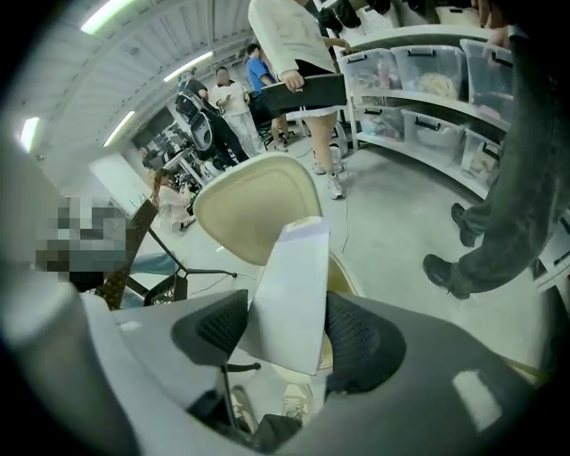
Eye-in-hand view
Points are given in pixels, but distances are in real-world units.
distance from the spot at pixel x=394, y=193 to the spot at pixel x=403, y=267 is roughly 0.485 m
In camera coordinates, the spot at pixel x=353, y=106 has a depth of 0.867 m.
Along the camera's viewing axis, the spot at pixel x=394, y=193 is 0.714 m out.
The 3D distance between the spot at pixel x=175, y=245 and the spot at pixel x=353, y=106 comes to 2.368 m.
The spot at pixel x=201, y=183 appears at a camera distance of 1.824 m.
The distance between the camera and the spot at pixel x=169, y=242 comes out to 1.411 m.
